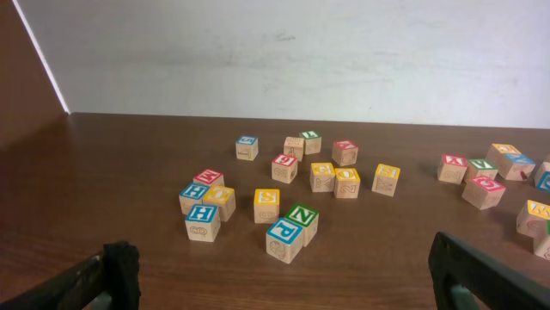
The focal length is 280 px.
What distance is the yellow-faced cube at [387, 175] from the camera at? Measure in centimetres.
38.5 centimetres
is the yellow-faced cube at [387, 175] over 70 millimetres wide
No
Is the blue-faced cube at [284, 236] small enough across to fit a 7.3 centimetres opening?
Yes
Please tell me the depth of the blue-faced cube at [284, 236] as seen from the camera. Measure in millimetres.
287 millimetres
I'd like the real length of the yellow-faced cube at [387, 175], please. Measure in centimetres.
4.1 centimetres
